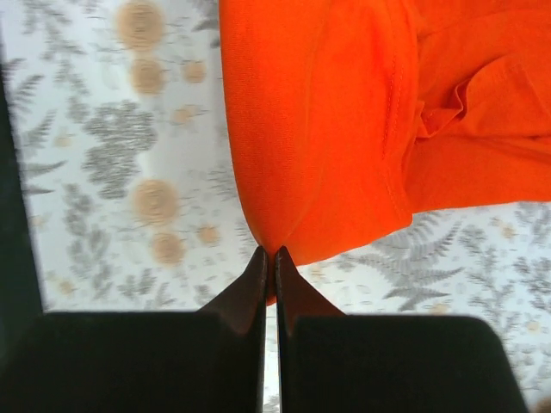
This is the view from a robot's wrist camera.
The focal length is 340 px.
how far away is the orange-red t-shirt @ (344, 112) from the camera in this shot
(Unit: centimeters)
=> 25.5 centimeters.
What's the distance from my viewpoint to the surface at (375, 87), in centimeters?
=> 25.9 centimeters.
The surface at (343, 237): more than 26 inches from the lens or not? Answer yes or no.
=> No.
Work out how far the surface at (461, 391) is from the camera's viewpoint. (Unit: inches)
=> 1.2 inches.
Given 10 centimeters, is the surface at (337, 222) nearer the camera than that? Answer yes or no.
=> No.
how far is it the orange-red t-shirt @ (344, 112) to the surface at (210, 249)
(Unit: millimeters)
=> 161 millimeters.
